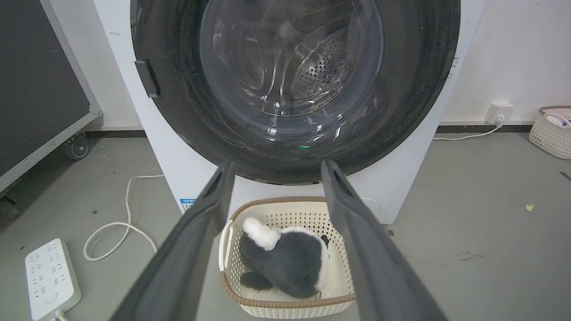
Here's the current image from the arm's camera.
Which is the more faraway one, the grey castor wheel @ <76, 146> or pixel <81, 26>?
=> grey castor wheel @ <76, 146>
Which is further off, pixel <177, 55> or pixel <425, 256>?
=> pixel <425, 256>
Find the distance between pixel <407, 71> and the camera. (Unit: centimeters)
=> 33
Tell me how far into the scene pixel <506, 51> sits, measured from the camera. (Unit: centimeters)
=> 82
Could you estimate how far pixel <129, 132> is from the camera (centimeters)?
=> 111
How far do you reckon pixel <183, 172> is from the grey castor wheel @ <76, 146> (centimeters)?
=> 85
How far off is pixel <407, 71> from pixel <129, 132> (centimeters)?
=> 125
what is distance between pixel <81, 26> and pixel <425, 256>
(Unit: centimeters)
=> 144
